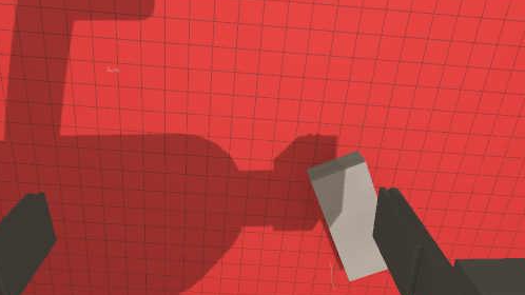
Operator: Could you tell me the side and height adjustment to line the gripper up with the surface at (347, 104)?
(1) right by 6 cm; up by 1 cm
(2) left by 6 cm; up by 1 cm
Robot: 1
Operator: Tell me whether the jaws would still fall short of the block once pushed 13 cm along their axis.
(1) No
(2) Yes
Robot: 1
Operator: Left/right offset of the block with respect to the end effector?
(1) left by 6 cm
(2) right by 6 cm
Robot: 2
